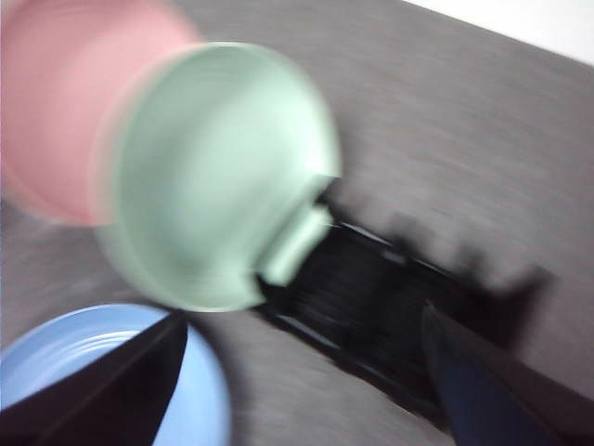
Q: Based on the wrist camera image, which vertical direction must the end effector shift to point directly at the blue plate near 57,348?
Down
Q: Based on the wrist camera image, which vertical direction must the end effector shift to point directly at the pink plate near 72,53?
Up
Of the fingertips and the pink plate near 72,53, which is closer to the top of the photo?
The pink plate near 72,53
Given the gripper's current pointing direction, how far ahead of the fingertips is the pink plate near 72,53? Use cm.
Approx. 28.4 centimetres
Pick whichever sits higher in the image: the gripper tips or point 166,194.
Point 166,194
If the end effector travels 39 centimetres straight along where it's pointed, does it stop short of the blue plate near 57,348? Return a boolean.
False
